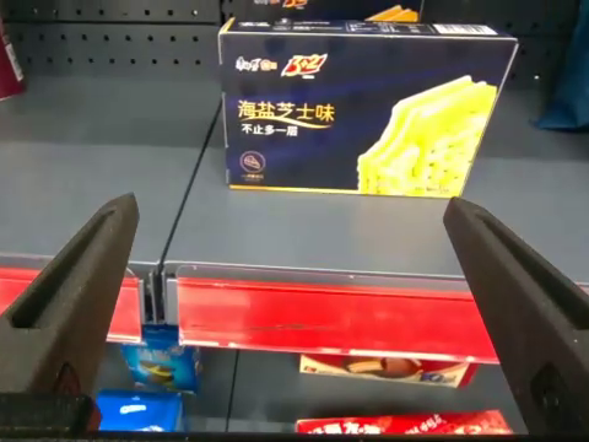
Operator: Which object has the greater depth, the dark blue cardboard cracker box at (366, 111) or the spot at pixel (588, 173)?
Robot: spot at pixel (588, 173)
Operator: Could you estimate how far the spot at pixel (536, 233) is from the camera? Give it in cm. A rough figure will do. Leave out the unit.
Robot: 28
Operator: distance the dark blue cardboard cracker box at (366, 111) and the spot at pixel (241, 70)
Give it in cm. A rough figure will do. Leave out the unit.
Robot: 8
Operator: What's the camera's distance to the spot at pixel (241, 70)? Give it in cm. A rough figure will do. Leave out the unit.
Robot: 24
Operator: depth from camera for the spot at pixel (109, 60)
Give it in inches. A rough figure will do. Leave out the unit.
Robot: 17
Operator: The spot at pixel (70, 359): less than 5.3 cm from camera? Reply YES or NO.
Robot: NO.
